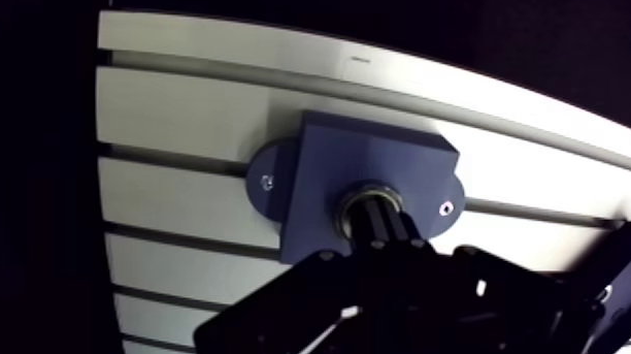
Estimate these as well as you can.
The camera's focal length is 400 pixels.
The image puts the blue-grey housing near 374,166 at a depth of 18.0 cm.
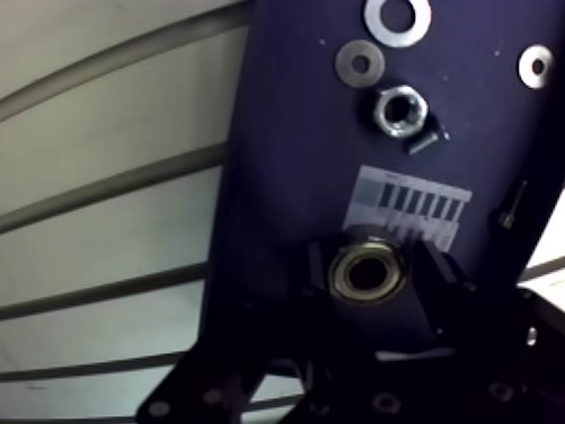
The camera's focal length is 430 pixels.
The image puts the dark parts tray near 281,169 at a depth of 16.5 cm.
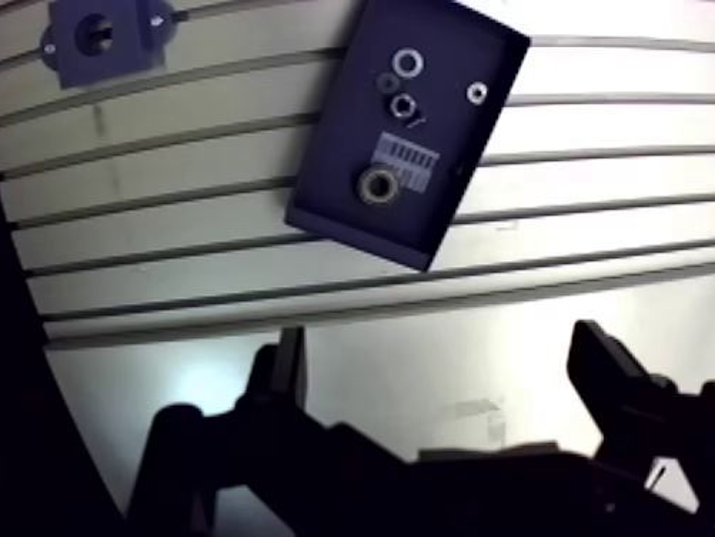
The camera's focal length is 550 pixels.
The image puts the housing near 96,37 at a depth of 38.0 cm.
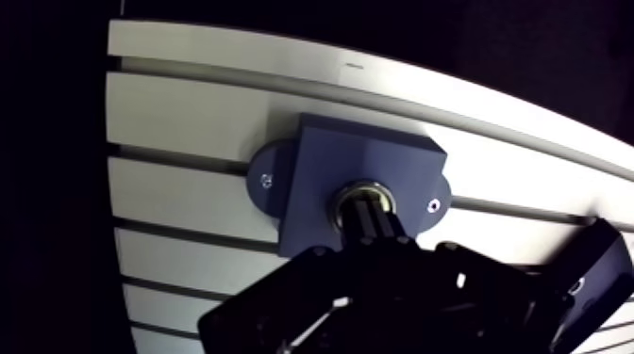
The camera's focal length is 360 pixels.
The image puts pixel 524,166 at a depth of 20.7 cm.
